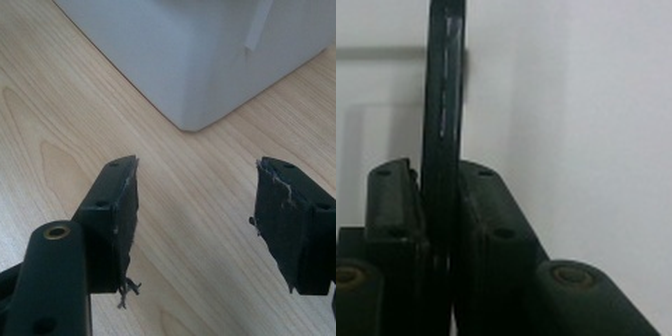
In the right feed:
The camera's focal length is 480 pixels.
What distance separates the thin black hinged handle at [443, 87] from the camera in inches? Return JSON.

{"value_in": 3.6}

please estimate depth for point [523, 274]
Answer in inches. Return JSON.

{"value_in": 3.1}

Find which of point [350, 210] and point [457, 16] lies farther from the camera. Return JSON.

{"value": "point [350, 210]"}

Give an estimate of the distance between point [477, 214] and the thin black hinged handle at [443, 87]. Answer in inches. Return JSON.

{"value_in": 1.0}

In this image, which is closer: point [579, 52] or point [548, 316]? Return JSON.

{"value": "point [548, 316]"}

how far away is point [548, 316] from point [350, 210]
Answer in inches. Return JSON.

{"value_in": 3.5}

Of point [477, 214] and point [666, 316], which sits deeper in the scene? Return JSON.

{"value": "point [666, 316]"}

